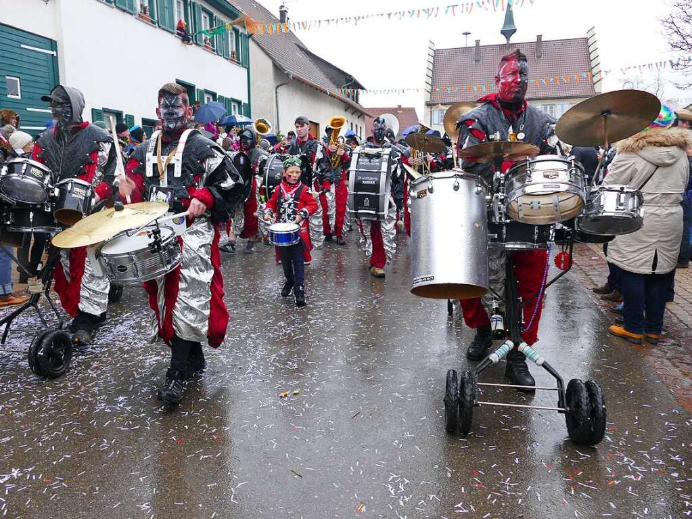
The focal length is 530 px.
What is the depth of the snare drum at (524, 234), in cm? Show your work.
Endpoints: (488, 235), (552, 235)
Physical size ≈ 38.3 cm
Apparent size = 552 - 488 = 64 px
Distance from the camera = focal length * physical size / apparent size = 530 * 38.3 / 64 = 317.2 cm
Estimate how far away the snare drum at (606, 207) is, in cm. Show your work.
Endpoints: (577, 219), (643, 219)
Physical size ≈ 37.2 cm
Apparent size = 643 - 577 = 66 px
Distance from the camera = focal length * physical size / apparent size = 530 * 37.2 / 66 = 298.7 cm
